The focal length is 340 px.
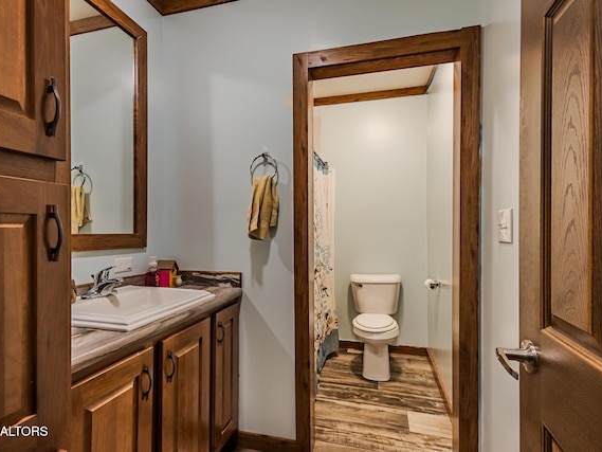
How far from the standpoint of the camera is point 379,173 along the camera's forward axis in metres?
3.31

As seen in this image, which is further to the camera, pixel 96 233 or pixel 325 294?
pixel 325 294

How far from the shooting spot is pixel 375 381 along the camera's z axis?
8.93 ft

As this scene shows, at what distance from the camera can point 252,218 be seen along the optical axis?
5.86ft

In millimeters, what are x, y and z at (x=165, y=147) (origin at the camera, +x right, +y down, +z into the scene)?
(-828, -478, 2066)

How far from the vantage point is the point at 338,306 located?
3.46 m

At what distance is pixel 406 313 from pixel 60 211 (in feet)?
10.2

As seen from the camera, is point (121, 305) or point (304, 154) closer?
point (121, 305)

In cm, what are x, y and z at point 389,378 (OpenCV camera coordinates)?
(71, 122, 277)

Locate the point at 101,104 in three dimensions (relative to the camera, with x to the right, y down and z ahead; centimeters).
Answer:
(-101, -61, 169)

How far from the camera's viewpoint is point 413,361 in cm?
315

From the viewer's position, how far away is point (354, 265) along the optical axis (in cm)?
339

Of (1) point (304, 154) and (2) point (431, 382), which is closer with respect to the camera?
(1) point (304, 154)

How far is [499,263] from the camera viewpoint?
1.36 m

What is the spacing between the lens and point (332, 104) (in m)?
3.42

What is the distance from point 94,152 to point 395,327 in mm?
2409

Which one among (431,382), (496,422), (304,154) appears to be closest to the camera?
(496,422)

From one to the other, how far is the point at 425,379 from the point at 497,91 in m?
2.27

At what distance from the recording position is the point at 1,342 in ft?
1.96

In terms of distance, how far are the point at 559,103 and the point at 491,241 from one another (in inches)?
35.0

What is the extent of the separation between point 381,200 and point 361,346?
4.76 feet

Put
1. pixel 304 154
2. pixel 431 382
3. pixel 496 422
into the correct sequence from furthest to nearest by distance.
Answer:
pixel 431 382 > pixel 304 154 > pixel 496 422

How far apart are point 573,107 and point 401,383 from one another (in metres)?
2.54
